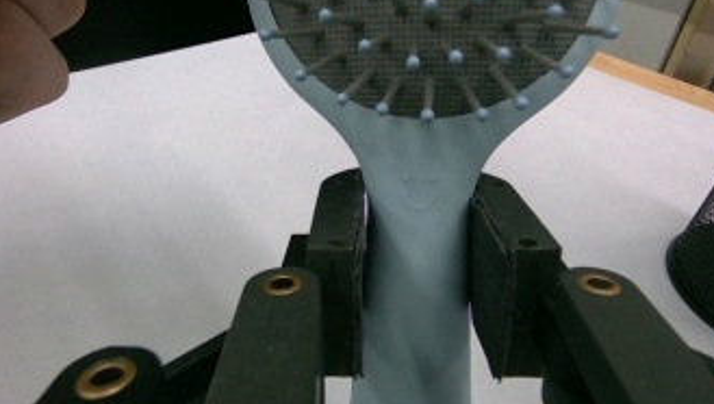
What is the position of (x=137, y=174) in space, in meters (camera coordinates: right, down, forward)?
(-0.124, -0.016, 0.270)

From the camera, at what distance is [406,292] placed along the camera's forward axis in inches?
3.32

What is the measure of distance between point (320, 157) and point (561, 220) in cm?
14.3

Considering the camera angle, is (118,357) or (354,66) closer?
(118,357)

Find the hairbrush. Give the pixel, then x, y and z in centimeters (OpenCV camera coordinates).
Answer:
(417,83), at (1.0, -2.0, 7.8)

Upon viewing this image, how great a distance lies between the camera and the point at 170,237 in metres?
0.234

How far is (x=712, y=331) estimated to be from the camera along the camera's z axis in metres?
0.202

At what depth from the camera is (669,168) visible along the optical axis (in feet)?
0.962

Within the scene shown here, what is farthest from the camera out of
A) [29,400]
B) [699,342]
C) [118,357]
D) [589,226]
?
[589,226]

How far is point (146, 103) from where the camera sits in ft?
1.092

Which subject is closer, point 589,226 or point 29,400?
point 29,400

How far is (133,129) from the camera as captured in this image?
1.005 feet

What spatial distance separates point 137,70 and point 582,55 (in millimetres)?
374

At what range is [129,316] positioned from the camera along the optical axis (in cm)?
19.9

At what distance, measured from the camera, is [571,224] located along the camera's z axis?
0.251 m

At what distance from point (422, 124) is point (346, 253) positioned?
2.6cm

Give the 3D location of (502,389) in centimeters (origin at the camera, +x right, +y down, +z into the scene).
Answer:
(5.5, 7.1, 18.0)

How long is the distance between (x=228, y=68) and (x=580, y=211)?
28.2cm
